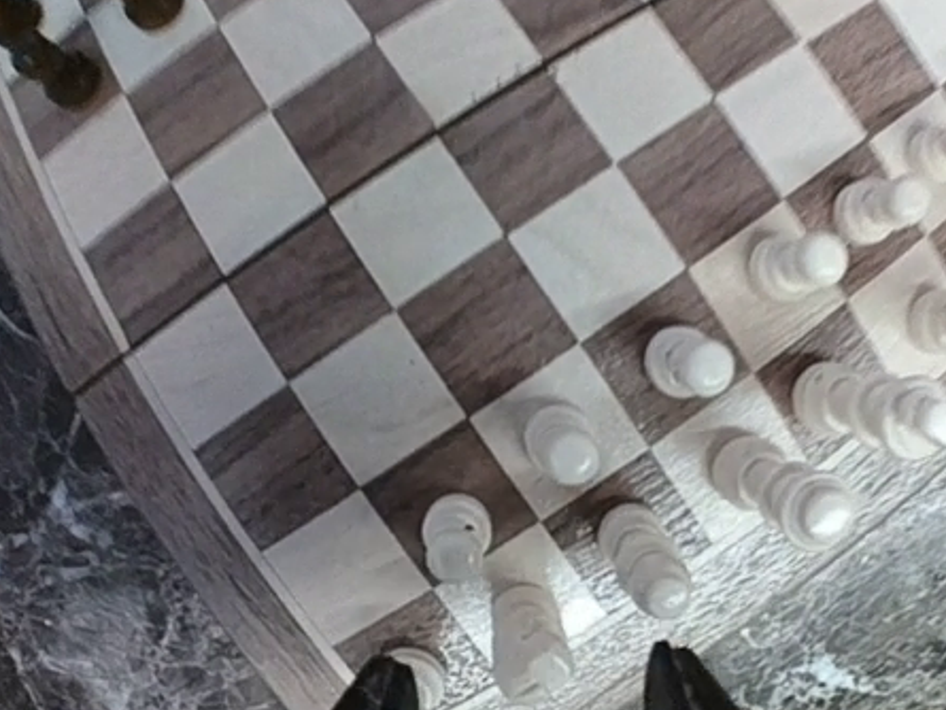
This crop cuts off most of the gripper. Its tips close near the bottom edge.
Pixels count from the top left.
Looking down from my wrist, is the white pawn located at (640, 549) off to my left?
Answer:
No
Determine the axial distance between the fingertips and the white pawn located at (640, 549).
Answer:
Approx. 1.7 inches
